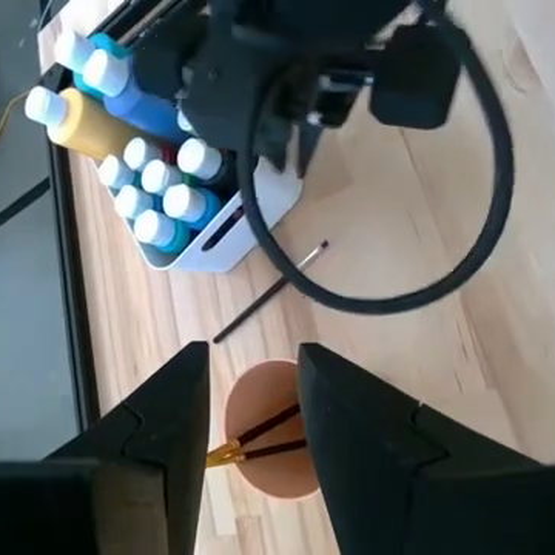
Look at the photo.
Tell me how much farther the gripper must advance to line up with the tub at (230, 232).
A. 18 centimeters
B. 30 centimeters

B

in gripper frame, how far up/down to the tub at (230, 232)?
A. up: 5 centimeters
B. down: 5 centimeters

B

